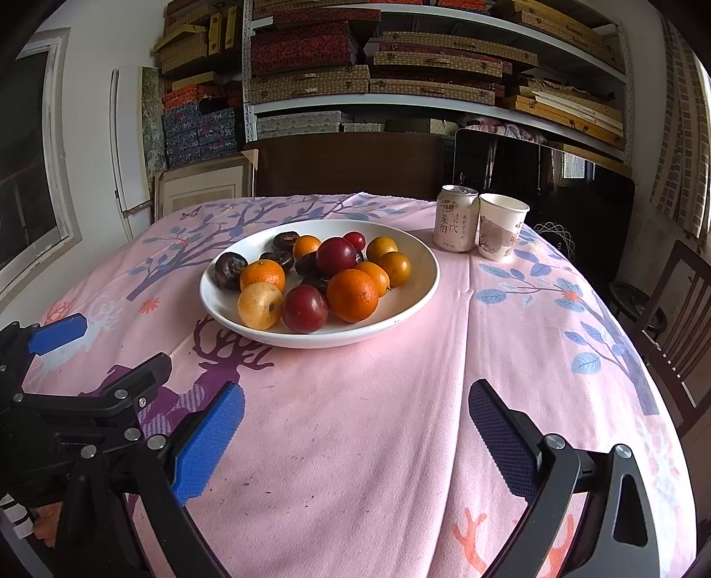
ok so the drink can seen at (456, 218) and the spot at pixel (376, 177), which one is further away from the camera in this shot spot at pixel (376, 177)
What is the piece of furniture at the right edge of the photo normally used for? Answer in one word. Sitting
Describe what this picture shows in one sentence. Two black grippers with blue pads reach over a table with a pink patterned cloth, which holds a white dish of mixed fruit, a can and a paper cup, with shelves of boxes behind.
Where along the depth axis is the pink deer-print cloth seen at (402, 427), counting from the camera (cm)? 17.0
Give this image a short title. Robot grippers facing a fruit dish
